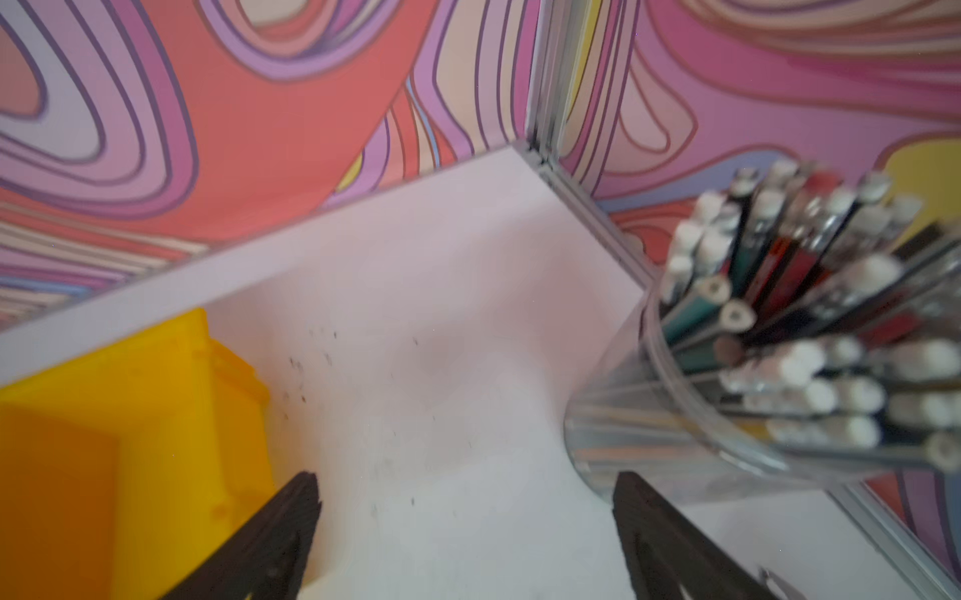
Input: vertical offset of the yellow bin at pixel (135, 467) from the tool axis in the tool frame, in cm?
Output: Down by 12.2 centimetres.
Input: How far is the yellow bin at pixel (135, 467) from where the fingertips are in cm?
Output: 28.1 centimetres.
